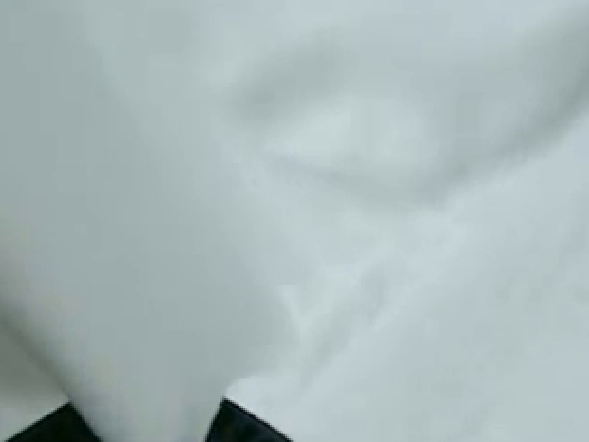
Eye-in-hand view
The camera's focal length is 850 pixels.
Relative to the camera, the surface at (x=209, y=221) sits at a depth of 14.7 cm.
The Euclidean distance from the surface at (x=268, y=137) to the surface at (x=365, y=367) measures 4.5 cm.
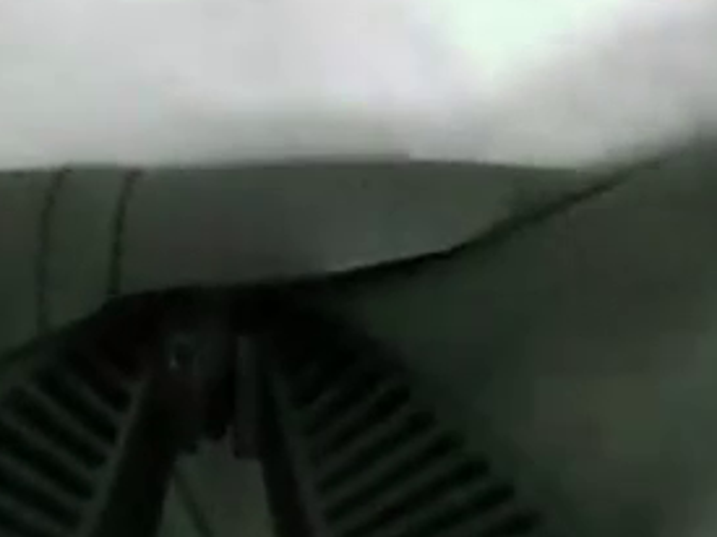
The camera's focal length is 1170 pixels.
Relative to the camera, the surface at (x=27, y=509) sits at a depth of 9.3 cm.
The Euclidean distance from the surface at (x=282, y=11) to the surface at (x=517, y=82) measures 2.4 cm.
